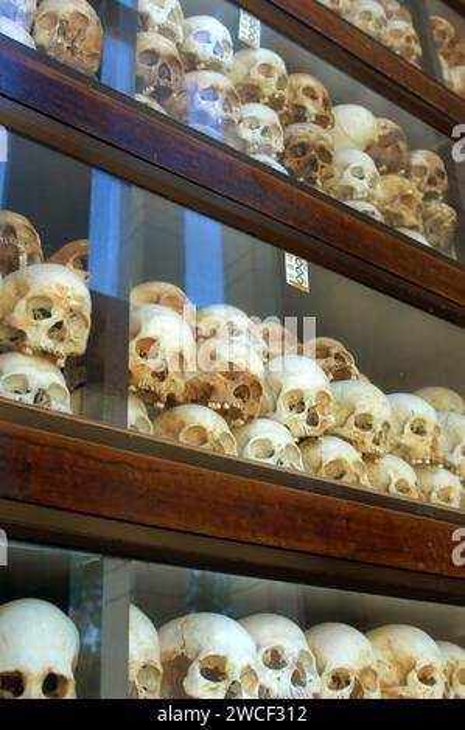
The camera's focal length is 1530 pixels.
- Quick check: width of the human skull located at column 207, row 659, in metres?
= 0.132
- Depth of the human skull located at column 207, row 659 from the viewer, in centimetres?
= 232.3
